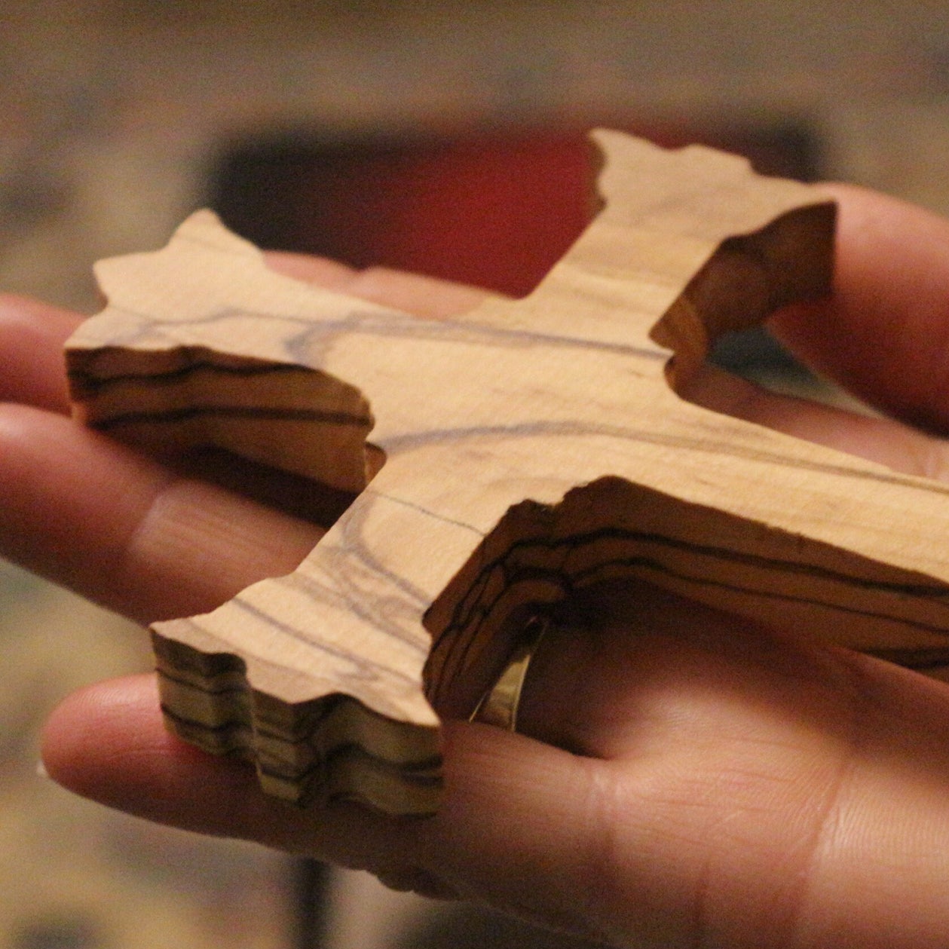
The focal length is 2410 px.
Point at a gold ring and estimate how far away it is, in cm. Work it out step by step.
Position in the image: (511, 680)
Opposite edges: (490, 723), (542, 616)
Size in the image = √((542 − 490)² + (723 − 616)²) = 119 px
Real size ≈ 1.1 cm
Distance = focal length × real size ÷ size in the image = 2410 × 1.1 ÷ 119 = 22.3 cm
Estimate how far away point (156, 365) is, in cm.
23.6
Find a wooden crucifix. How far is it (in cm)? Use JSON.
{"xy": [631, 494], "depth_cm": 21.9}
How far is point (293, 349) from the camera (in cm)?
23.3
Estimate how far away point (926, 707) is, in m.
0.230
